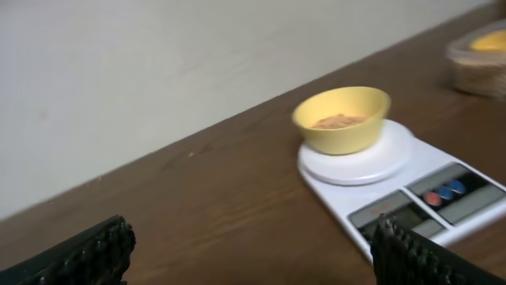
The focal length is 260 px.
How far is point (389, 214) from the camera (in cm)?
25.6
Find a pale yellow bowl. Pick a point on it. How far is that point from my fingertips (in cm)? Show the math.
Where the fingertips would meet: pixel (252, 234), depth: about 9.5 cm
Pale yellow bowl: pixel (352, 101), depth: about 37.4 cm
Ahead = object depth - fingertip depth = 37.4 - 9.5 = 27.9 cm
Right of the fingertips: about 14.3 cm
Down from the fingertips: about -9.4 cm
Distance = sqrt(ahead^2 + right^2 + down^2) = sqrt(27.9^2 + 14.3^2 + (-9.4)^2) = 32.7 cm
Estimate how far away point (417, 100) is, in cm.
45.0
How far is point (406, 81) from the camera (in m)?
0.52
